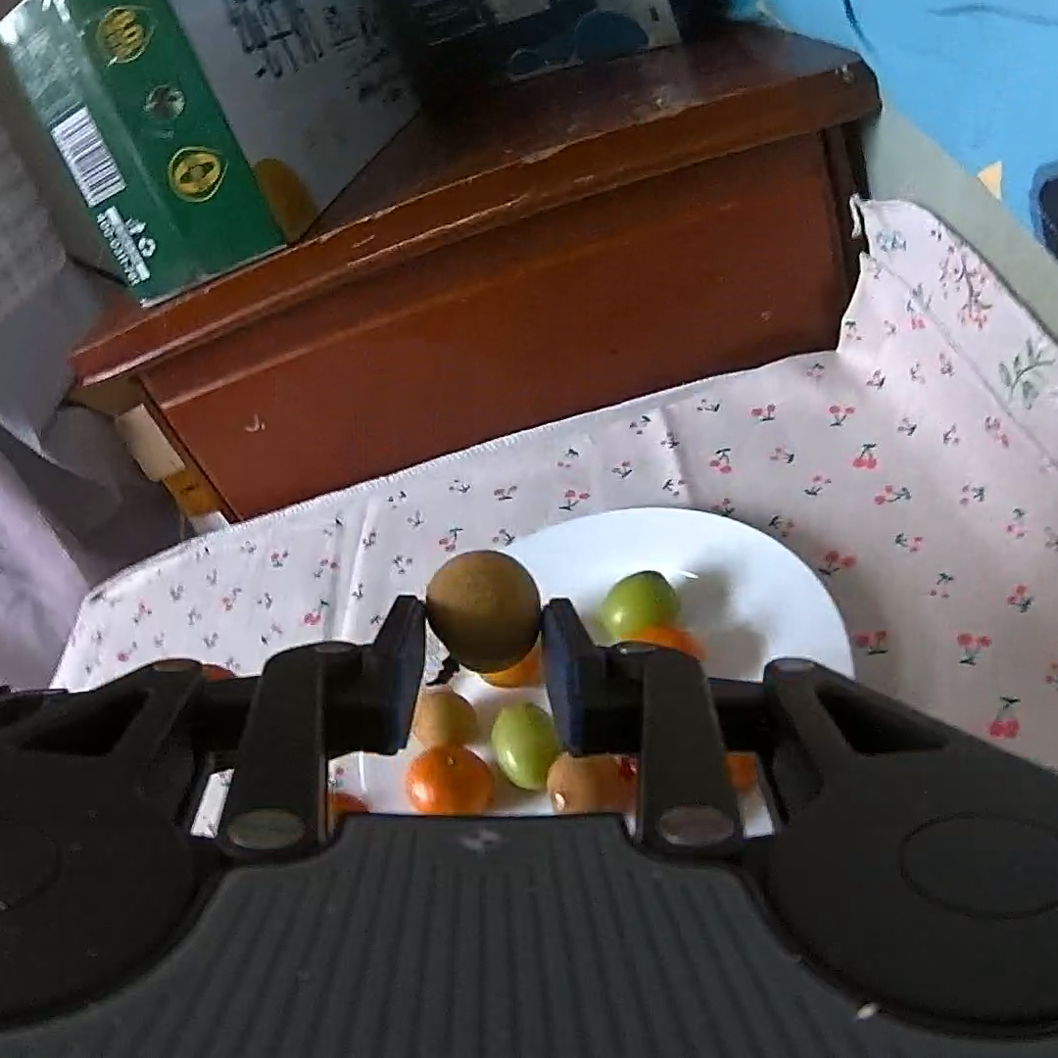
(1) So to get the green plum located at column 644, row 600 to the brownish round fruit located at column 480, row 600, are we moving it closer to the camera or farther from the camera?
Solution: Closer.
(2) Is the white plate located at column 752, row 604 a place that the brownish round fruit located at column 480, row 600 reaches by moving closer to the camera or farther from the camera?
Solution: Farther.
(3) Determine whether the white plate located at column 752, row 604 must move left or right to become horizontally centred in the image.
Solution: Left.
